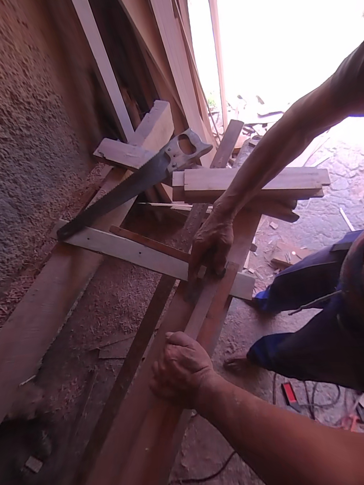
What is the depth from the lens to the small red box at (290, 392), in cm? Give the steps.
Edge pixels: (285, 382), (292, 402)
Physical size across the line of sight ≈ 10.5 cm
Apparent size = sqrt((292 - 285)^2 + (402 - 382)^2) = 21 px
Focal length ≈ 200 px
Distance = focal length * physical size / apparent size = 200 * 10.5 / 21 = 100.0 cm
